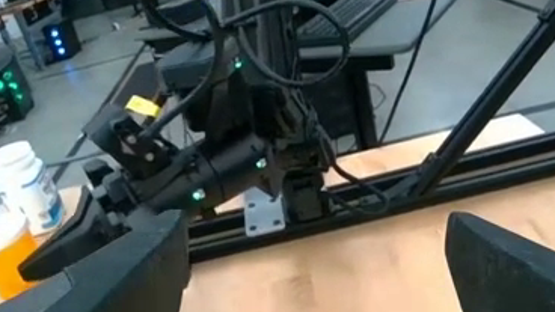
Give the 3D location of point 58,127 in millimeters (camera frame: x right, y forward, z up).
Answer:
(-1731, 3819, 226)

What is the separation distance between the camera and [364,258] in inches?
21.81

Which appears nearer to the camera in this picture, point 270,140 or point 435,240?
point 270,140

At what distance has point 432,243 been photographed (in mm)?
551

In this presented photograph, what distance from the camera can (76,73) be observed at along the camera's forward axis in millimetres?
5130

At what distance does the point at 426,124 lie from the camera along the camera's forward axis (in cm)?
265.6

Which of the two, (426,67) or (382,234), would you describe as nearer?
(382,234)

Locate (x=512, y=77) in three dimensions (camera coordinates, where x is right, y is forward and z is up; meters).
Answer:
(0.262, 0.545, 0.087)

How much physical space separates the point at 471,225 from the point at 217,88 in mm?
285

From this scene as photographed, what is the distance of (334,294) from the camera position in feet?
1.688

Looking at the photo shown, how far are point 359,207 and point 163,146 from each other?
322mm

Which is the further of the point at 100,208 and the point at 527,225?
the point at 527,225

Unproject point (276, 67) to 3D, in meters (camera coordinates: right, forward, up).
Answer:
(-0.001, 0.468, 0.085)

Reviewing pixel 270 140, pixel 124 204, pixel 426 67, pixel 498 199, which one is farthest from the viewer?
pixel 426 67

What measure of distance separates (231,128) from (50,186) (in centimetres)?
20.9

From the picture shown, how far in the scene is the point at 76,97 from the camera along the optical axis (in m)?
4.442

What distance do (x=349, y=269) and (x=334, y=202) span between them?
11.0cm

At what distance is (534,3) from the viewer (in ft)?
12.920

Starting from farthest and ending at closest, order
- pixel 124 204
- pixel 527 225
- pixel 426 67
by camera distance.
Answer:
pixel 426 67 → pixel 527 225 → pixel 124 204

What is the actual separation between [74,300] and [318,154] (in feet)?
1.687

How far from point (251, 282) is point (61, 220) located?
217 millimetres

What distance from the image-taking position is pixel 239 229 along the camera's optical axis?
2.067ft

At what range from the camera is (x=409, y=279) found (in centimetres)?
51.0
